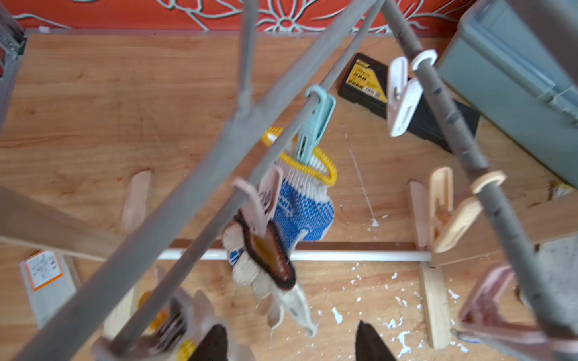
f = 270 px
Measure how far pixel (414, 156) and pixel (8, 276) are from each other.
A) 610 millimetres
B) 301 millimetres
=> A) 610 millimetres
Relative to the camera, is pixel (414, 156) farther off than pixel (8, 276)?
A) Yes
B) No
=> A) Yes
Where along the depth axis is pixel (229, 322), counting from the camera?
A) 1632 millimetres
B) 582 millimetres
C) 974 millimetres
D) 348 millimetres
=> D) 348 millimetres
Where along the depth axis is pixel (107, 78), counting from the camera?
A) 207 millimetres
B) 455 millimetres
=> B) 455 millimetres
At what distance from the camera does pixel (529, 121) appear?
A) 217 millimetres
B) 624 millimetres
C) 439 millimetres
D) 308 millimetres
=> C) 439 millimetres
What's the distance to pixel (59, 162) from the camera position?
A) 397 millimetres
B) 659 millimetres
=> A) 397 millimetres
